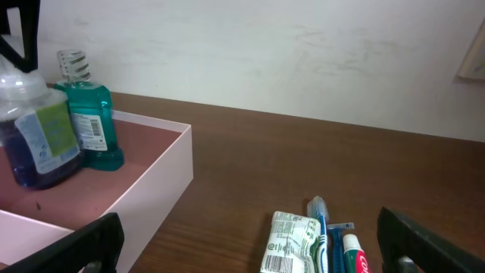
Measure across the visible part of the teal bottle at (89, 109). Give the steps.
Physical size ≈ 17.5 cm
Edge pixels: (67, 50), (112, 170)
Size in pixels = sqrt((112 - 67)^2 + (170 - 50)^2) = 128 px
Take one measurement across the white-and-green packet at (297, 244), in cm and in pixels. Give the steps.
Physical size ≈ 5.4 cm
Edge pixels: (268, 241), (317, 247)
Size in pixels = sqrt((317 - 268)^2 + (247 - 241)^2) = 49 px
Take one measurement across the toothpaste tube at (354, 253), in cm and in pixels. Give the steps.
Physical size ≈ 2.0 cm
Edge pixels: (344, 255), (364, 252)
Size in pixels = sqrt((364 - 344)^2 + (255 - 252)^2) = 20 px
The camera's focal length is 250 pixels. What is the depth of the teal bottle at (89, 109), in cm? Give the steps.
Depth = focal length * physical size / size in pixels = 250 * 17.5 / 128 = 34.2 cm
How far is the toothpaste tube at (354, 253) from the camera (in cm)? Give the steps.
Depth = focal length * physical size / size in pixels = 250 * 2.0 / 20 = 25.0 cm
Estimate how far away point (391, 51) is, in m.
0.516
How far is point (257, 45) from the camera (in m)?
0.559
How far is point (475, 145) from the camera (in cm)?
55.4
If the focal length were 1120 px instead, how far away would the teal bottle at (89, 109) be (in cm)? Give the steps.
Depth = focal length * physical size / size in pixels = 1120 * 17.5 / 128 = 153.1 cm
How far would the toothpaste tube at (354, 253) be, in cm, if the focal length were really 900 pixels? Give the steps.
Depth = focal length * physical size / size in pixels = 900 * 2.0 / 20 = 90.0 cm
